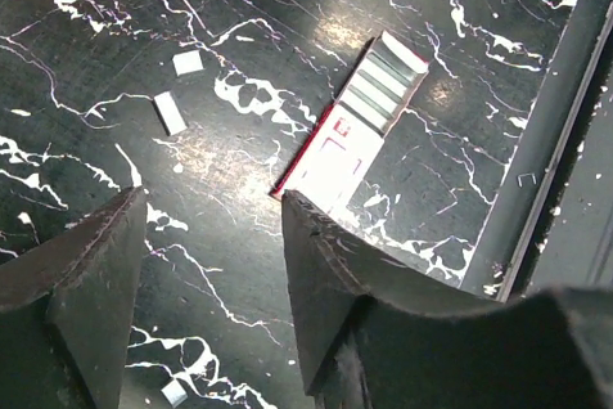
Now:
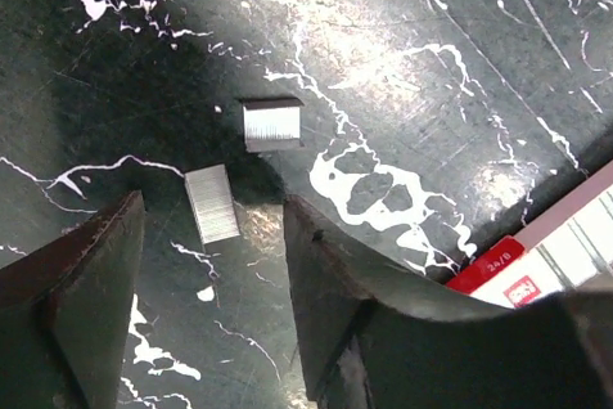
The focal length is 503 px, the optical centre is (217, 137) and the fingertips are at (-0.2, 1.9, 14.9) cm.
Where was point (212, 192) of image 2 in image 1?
[168, 108]
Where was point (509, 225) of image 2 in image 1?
[327, 101]
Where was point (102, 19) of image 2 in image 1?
[101, 31]
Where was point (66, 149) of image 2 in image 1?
[92, 95]
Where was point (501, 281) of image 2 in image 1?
[329, 123]
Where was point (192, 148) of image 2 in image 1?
[153, 85]
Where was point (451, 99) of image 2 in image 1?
[270, 42]
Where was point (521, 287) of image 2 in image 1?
[341, 125]
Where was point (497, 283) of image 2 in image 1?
[328, 125]
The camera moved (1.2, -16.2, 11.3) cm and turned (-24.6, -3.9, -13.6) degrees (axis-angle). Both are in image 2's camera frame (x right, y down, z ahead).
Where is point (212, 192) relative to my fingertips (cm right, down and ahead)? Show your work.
Match in image 1: (168, 108)
Lens distortion: small
With the camera's turn undone = (168, 108) rotated by (24.6, 3.9, 13.6) degrees = (236, -135)
Parallax in y = -135 - 192 = -327 px
Pixels from centre = -135 - 137 = -272 px
Depth = (focal length * move down - pixels from centre * move ahead) / parallax = (503 * (-16.2) - (-272) * 11.3) / (-327) = (-8148.6 - (-3073.6)) / (-327) = -5075 / (-327) = 15.5 cm
Right of the camera = (x - centre x) * depth / focal length = (212 - 217) * 15.5 / 503 = -0.2 cm
Down from the camera = (y - centre y) * depth / focal length = (192 - 137) * 15.5 / 503 = 1.7 cm
Offset = (right, down, depth) - fingertips = (-0.2, 1.7, 15.5) - (-0.2, 1.9, 14.9) = (0.0, -0.2, 0.6) cm
If I closed now, would that point be between the fingertips? maybe
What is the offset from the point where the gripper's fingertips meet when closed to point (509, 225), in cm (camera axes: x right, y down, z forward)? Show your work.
Match in image 1: (327, 101)
Lens distortion: small
With the camera's turn undone = (327, 101) rotated by (24.6, 3.9, 13.6) degrees = (414, -101)
Parallax in y = -101 - 225 = -326 px
Pixels from centre = -101 - 137 = -238 px
Depth = (focal length * move down - pixels from centre * move ahead) / parallax = (503 * (-16.2) - (-238) * 11.3) / (-326) = (-8148.6 - (-2689.4)) / (-326) = -5459.2 / (-326) = 16.7 cm
Right of the camera = (x - centre x) * depth / focal length = (509 - 217) * 16.7 / 503 = 9.7 cm
Down from the camera = (y - centre y) * depth / focal length = (225 - 137) * 16.7 / 503 = 2.9 cm
Offset = (right, down, depth) - fingertips = (9.7, 2.9, 16.7) - (-0.2, 1.9, 14.9) = (9.9, 1.0, 1.8) cm
If I closed now, would that point be between the fingertips? no
